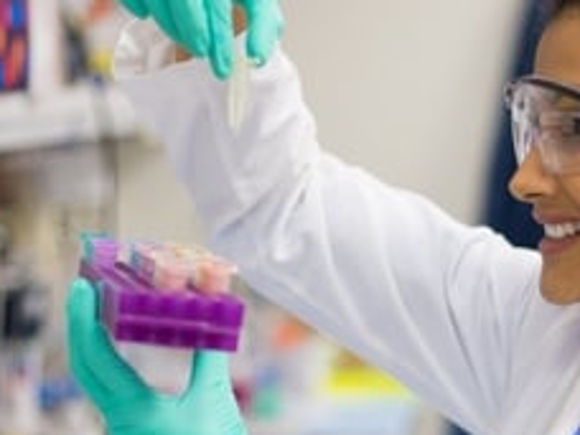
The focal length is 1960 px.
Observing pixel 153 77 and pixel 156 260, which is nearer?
pixel 156 260

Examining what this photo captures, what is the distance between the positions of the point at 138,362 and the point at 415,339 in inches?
21.2

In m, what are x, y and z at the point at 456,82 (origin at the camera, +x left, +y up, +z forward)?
(-0.43, 0.35, 5.12)

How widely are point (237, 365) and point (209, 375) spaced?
2488 millimetres

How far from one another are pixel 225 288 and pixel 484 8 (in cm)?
362

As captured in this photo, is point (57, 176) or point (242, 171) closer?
point (242, 171)

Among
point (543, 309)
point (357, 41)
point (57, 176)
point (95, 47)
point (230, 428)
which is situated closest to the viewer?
point (230, 428)

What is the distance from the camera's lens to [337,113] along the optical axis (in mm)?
5143

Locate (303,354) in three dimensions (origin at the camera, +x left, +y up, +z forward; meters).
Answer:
(-0.03, -0.32, 4.62)

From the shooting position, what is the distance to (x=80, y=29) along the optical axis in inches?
125

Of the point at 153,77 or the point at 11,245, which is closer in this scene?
the point at 153,77

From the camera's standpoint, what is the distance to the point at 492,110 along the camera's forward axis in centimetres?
510

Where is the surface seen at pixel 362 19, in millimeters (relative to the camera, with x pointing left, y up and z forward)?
(-189, 514, 5134)

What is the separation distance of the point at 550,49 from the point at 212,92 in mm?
404

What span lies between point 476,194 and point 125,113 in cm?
162

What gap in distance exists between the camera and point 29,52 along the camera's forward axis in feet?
8.88

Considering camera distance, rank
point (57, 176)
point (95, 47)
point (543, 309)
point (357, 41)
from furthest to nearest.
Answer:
point (357, 41)
point (57, 176)
point (95, 47)
point (543, 309)

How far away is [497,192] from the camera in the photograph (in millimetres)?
5001

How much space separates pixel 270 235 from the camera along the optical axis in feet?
6.63

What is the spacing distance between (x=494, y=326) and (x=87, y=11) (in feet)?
4.51

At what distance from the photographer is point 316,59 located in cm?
515

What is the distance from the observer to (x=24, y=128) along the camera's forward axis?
9.13ft

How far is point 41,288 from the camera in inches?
134
